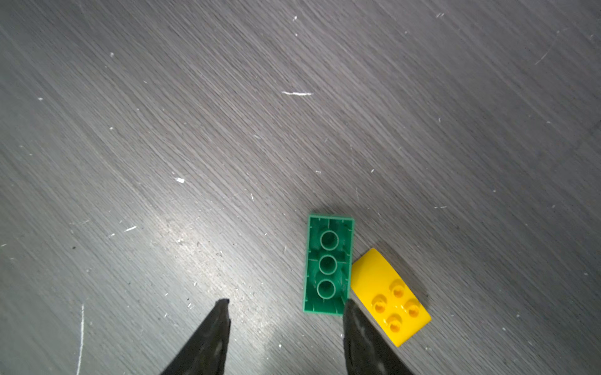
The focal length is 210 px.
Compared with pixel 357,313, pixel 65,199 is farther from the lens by 3.8 inches.
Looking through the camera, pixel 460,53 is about 6.4 inches away.
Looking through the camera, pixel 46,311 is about 7.1 inches away.
